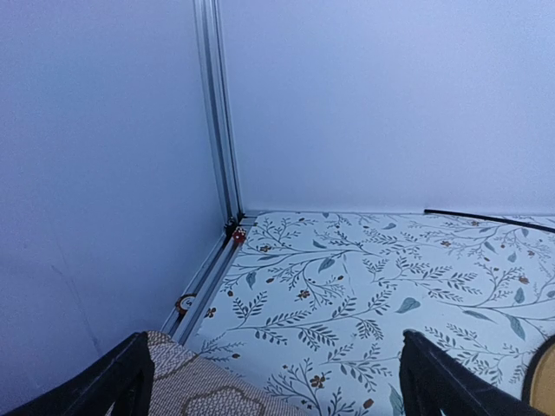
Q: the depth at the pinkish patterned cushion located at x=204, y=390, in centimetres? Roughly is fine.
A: ~14cm
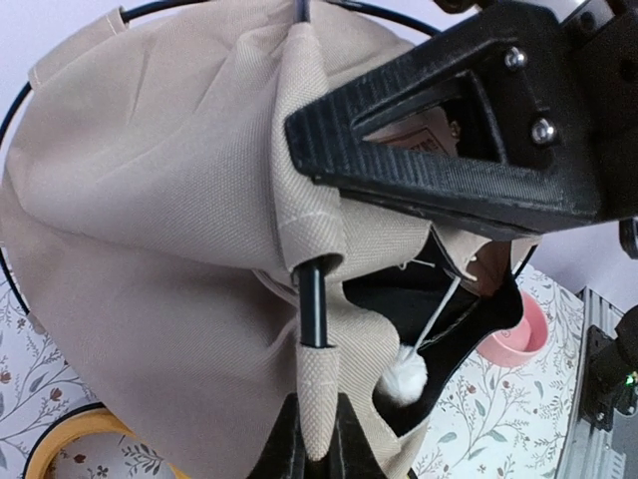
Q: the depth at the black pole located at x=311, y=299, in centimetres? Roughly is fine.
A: ~7cm
